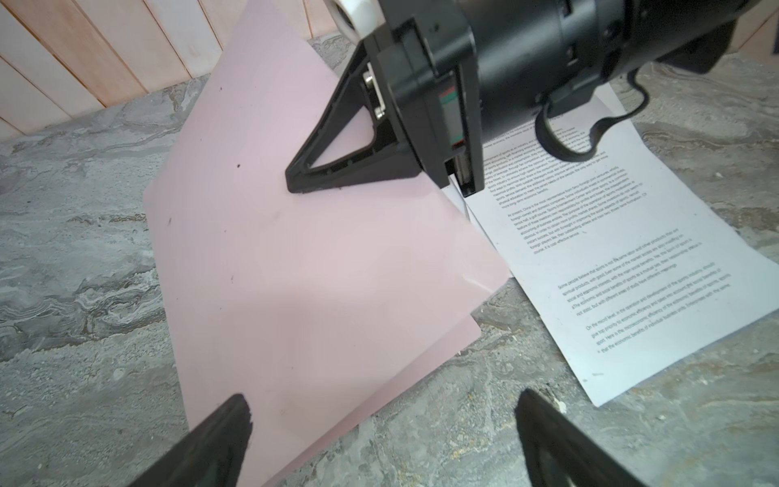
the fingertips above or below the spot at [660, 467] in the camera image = above
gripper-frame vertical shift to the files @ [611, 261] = down by 3.9 cm
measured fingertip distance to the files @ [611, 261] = 28.6 cm
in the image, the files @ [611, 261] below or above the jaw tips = above
